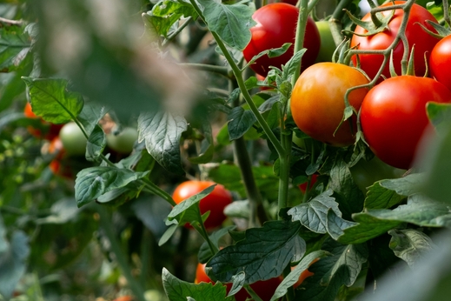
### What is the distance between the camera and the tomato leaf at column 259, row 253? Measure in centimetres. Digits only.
83.4

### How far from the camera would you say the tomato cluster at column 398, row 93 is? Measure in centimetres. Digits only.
74.7

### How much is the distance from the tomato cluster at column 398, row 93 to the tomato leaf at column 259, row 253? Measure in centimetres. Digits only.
19.4

